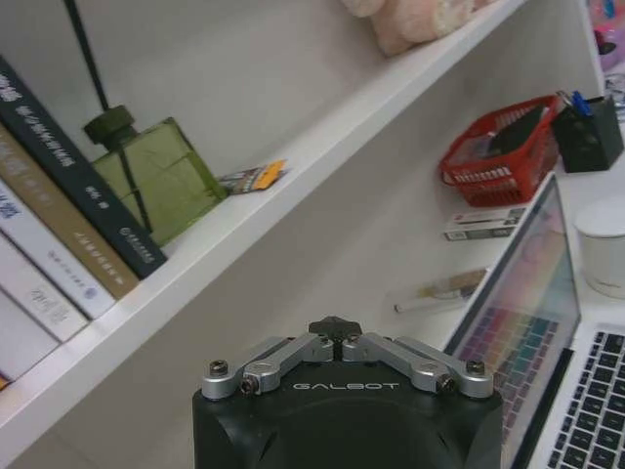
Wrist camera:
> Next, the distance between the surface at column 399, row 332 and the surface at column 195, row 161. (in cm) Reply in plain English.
About 42 cm apart.
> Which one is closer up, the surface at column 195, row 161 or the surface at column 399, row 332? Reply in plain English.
The surface at column 195, row 161.
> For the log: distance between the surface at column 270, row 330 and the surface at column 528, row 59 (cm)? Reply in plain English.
Straight line: 73 cm.
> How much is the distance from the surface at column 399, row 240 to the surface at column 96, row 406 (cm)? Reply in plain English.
Around 54 cm, point to point.
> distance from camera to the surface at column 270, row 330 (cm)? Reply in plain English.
56 cm from the camera.
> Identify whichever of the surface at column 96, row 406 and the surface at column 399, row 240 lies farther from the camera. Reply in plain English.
The surface at column 399, row 240, it's more distant.
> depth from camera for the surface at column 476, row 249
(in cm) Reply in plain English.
69 cm.
